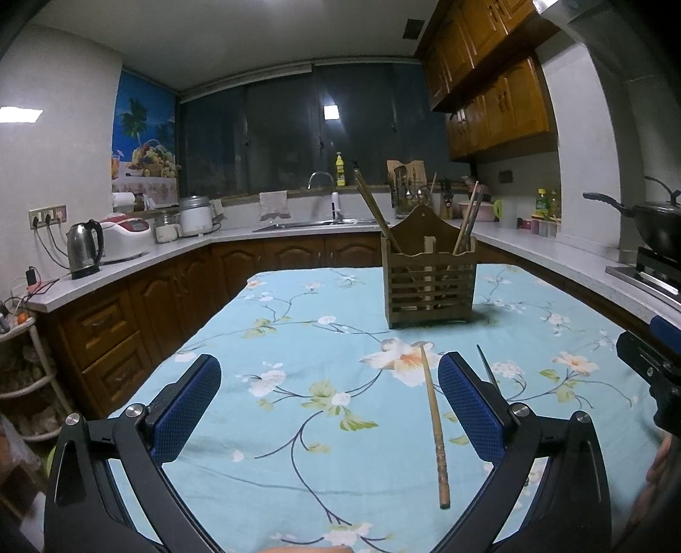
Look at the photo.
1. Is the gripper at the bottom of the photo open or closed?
The gripper is open, with its two jaws well apart.
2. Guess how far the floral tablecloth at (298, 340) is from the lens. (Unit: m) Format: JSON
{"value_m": 0.375}
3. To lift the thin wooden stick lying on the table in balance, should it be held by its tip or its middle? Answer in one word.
Middle
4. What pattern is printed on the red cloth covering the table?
The cloth is light blue rather than red, and it is printed with flowers and branches.
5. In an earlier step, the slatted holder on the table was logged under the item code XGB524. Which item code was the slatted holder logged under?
The slatted holder was logged under item code XGB524.
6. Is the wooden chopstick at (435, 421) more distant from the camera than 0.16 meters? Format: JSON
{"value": true}
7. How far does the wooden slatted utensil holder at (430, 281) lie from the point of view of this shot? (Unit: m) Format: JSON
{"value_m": 0.369}
